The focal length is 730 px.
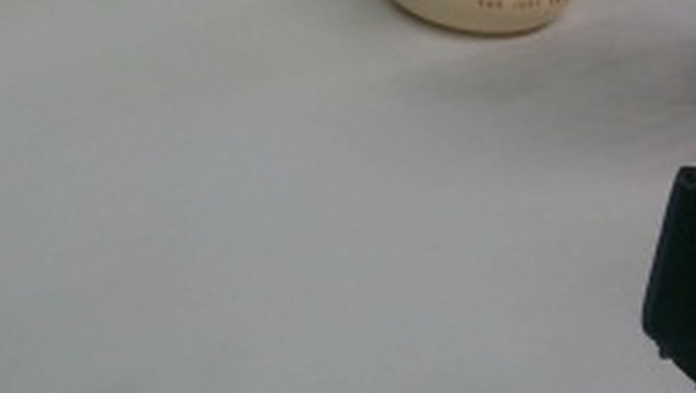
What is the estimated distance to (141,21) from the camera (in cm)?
35.6

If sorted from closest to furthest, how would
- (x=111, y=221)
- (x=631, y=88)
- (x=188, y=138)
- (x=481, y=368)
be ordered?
(x=481, y=368)
(x=111, y=221)
(x=188, y=138)
(x=631, y=88)

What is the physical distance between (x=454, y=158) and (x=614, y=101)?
94 millimetres

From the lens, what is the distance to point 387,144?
0.303 meters

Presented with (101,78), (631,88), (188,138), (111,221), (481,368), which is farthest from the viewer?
(631,88)

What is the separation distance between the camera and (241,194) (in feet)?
0.885

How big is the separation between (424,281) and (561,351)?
4.5 centimetres

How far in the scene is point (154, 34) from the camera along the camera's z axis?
349mm

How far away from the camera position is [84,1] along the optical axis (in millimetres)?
366

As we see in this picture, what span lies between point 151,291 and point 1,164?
0.291ft

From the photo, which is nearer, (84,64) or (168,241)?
(168,241)

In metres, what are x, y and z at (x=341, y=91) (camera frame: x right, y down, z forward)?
(-0.004, -0.047, 0.328)

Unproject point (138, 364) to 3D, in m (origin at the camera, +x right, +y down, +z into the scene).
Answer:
(-0.062, 0.050, 0.209)

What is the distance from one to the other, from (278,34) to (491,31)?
10.6cm

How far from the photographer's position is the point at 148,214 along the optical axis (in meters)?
0.255

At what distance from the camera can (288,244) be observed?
0.833 ft

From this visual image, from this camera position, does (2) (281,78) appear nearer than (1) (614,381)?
No

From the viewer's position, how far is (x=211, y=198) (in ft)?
0.871

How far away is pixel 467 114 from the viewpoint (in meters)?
0.326

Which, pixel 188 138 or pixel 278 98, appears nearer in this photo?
pixel 188 138

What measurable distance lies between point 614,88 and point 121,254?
241 mm

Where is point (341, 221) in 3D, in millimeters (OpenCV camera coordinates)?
(-3, 9, 266)

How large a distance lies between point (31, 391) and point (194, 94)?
0.512ft
